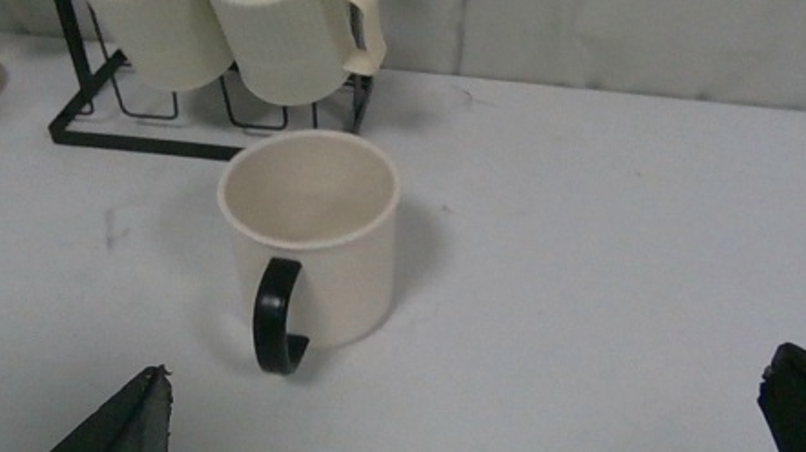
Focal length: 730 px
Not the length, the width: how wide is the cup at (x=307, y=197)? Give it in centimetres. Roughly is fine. Roughly 8 centimetres.
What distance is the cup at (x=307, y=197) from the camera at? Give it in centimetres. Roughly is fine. Roughly 43 centimetres.
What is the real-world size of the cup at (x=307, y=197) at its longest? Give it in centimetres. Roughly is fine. Roughly 12 centimetres.
